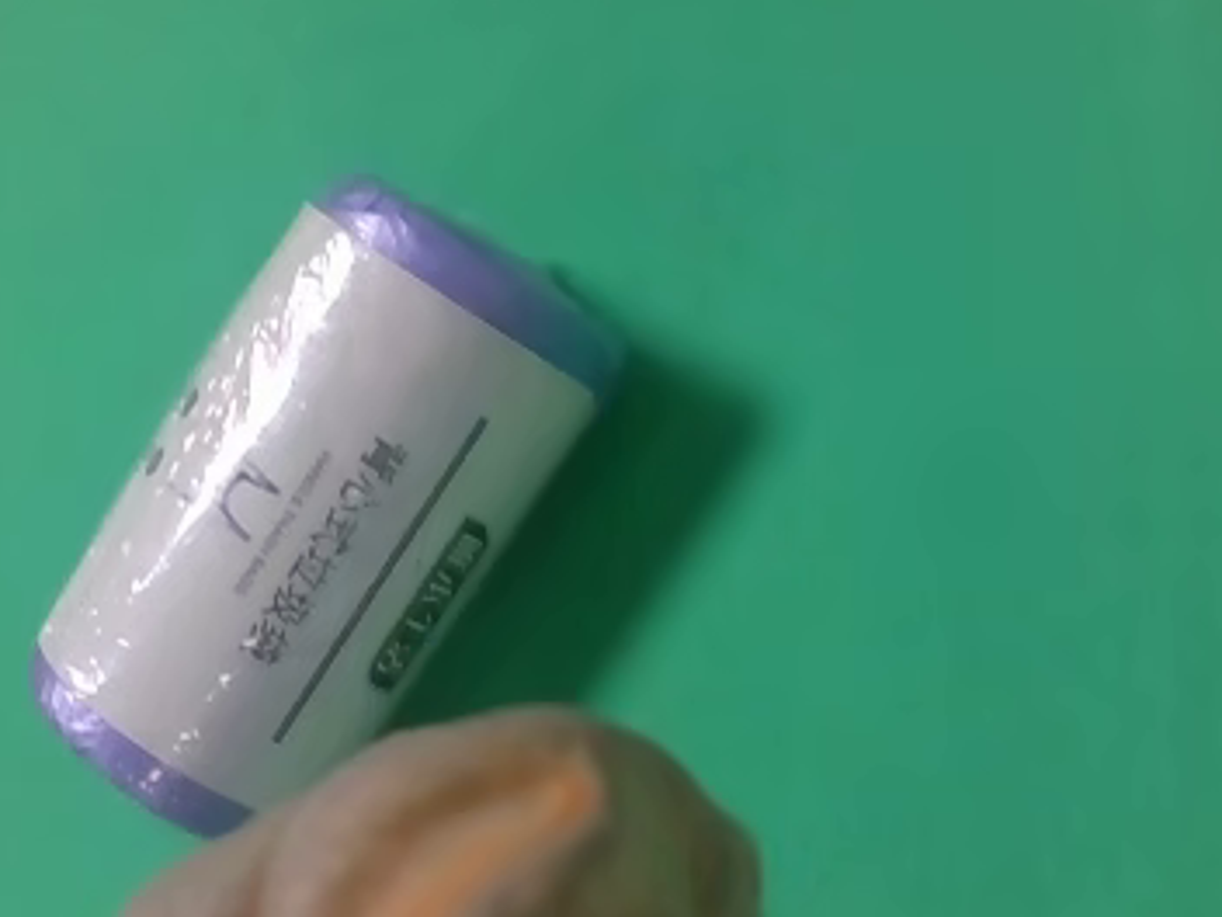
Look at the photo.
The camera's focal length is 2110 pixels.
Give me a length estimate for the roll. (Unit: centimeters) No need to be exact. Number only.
11
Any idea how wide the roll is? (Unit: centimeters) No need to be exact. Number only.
6
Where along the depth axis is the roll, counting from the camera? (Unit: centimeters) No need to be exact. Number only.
36
